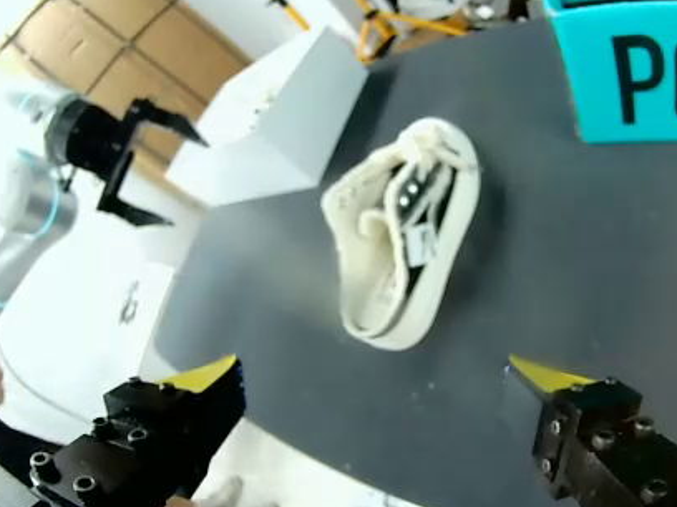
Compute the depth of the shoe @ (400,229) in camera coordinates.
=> 290 mm from the camera.
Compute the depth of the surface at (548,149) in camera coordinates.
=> 314 mm from the camera.
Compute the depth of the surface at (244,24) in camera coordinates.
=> 1708 mm from the camera.
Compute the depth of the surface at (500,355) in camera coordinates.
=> 262 mm from the camera.
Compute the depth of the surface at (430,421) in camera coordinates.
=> 273 mm from the camera.
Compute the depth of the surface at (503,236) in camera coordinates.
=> 309 mm from the camera.
